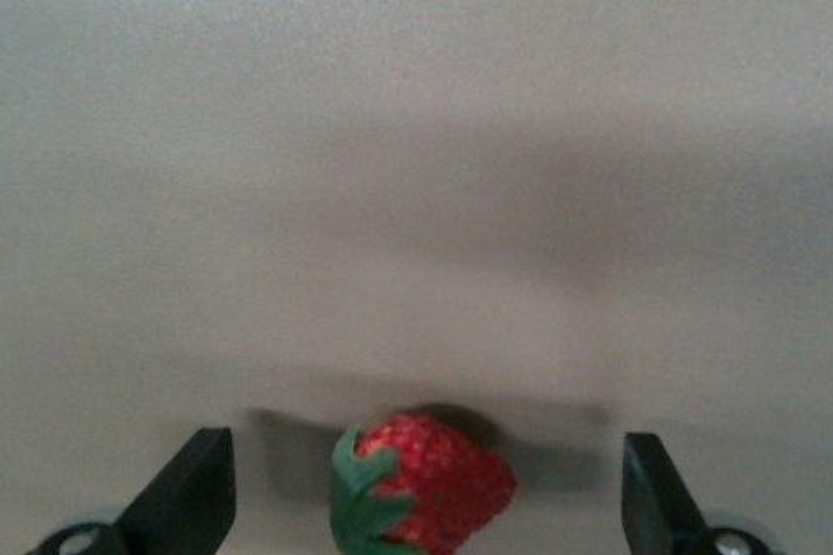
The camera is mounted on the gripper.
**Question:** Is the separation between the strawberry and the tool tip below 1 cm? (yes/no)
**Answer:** no

